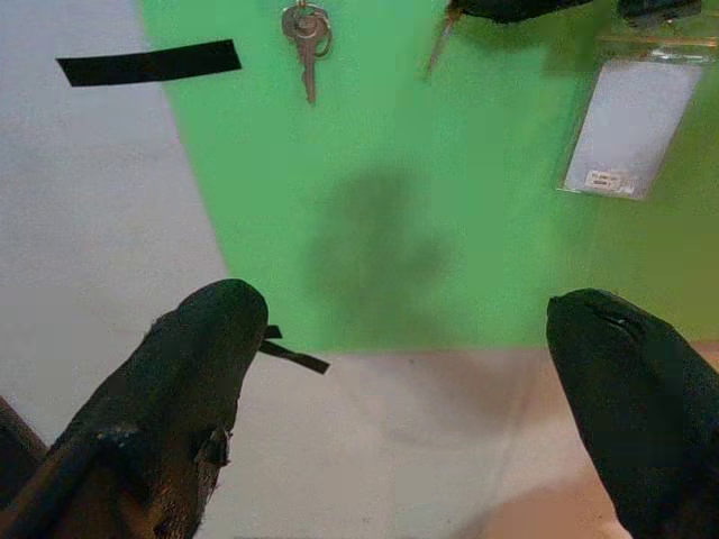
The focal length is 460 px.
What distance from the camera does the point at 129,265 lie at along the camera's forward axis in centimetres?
35.4

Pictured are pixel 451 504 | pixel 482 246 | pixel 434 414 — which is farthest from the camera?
pixel 451 504

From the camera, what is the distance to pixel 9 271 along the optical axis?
36.1 centimetres

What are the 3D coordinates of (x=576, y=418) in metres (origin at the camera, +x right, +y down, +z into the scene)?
(0.040, 0.028, 0.086)

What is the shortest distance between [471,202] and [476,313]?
10.2cm

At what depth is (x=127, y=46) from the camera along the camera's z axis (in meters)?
0.258

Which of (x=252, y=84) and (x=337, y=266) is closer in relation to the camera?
(x=252, y=84)

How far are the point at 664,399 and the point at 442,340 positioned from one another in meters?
0.328

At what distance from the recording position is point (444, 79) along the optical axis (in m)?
0.260

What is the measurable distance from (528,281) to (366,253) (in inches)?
4.88

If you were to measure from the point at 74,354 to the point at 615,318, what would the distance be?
1.532ft

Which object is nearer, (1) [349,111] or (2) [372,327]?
(1) [349,111]

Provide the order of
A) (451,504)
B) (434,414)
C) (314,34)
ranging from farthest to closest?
(451,504)
(434,414)
(314,34)

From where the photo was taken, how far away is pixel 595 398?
80 millimetres

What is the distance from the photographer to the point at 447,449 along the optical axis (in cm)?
48.4

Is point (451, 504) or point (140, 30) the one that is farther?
point (451, 504)

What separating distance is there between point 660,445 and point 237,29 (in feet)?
0.879

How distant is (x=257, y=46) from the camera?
25.4 centimetres

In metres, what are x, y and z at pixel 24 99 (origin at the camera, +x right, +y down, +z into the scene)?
(-0.210, -0.106, 0.278)

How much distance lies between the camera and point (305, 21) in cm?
24.1

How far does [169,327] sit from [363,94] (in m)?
0.225

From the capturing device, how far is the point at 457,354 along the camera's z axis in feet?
1.304

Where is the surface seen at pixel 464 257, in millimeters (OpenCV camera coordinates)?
(73, -10, 336)
